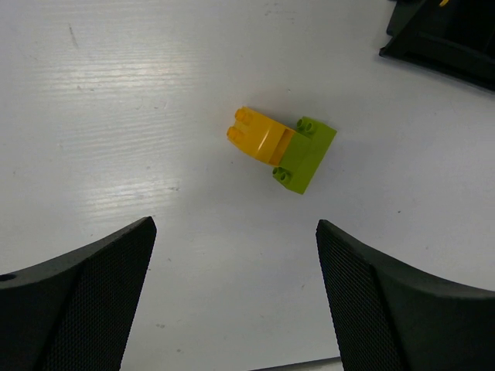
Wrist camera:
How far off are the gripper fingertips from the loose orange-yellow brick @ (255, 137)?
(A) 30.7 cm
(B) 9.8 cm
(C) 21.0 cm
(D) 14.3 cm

B

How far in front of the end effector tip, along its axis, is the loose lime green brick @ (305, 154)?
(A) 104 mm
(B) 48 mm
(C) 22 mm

A

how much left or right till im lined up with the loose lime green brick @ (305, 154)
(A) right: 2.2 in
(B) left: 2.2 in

A

